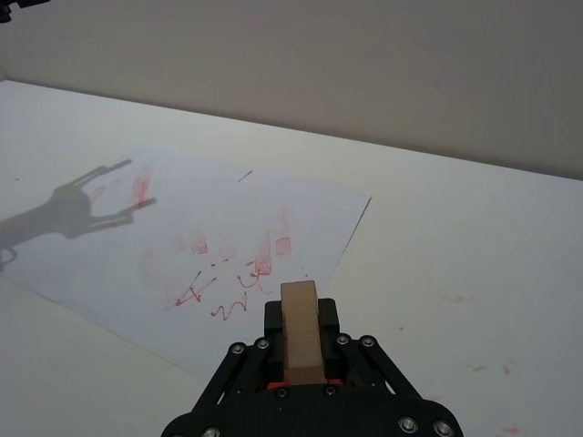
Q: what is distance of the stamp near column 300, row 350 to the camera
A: around 15.0 centimetres
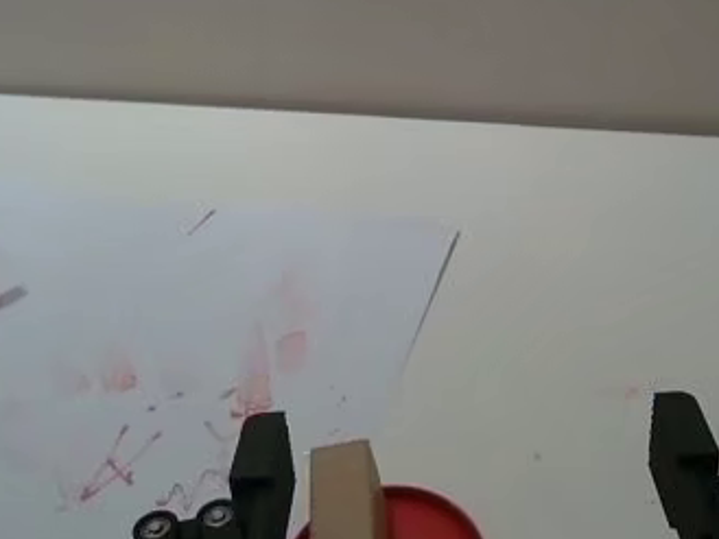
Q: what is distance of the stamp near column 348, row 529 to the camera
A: around 24.3 centimetres
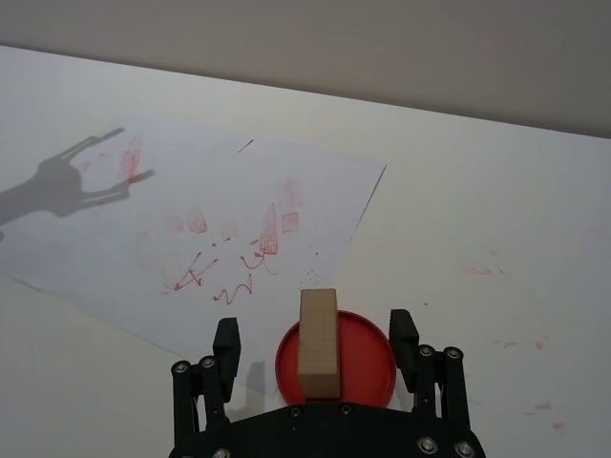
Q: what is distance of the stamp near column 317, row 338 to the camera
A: around 17.7 centimetres
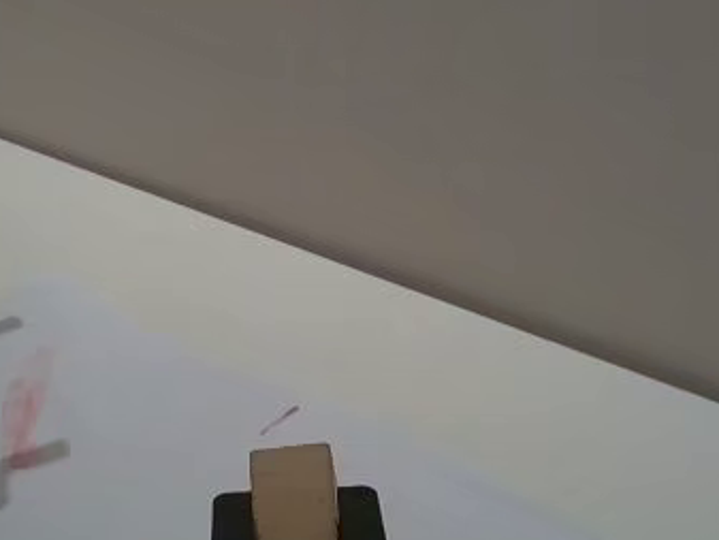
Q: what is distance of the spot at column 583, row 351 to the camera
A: around 41.2 centimetres
